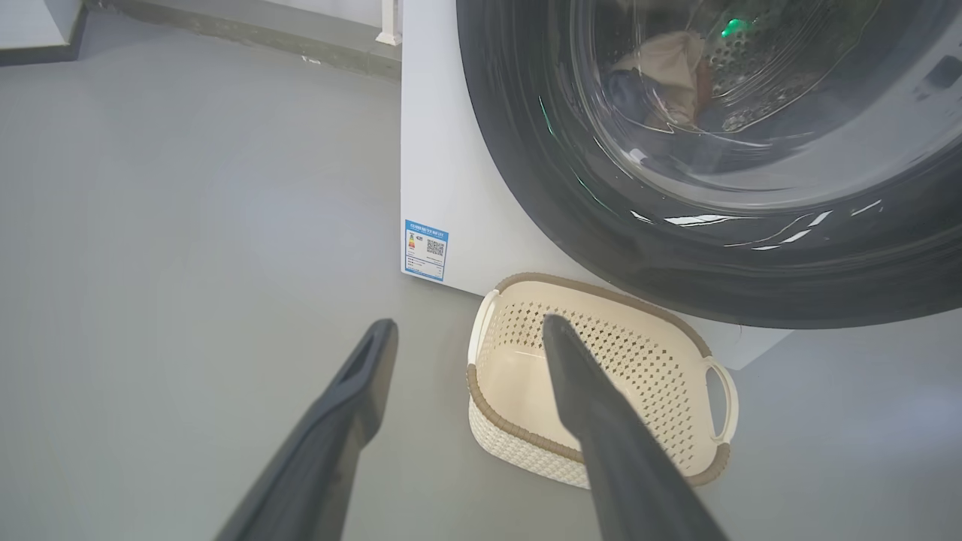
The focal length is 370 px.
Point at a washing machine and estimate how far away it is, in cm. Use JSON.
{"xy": [686, 152], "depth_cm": 39.8}
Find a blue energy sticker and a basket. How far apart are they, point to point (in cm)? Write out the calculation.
Blue energy sticker: at (425, 239), depth ≈ 53.1 cm
Basket: at (652, 355), depth ≈ 49.7 cm
Gap in the image plane ≈ 35.1 cm
Depth gap = 53.1 − 49.7 = 3.4 cm
Straight-line distance = √(gap in the image plane² + depth gap²) = √(35.1² + 3.4²) = 35.3 cm
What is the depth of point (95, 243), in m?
0.558
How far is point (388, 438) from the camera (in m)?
0.438
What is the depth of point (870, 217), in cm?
31.2
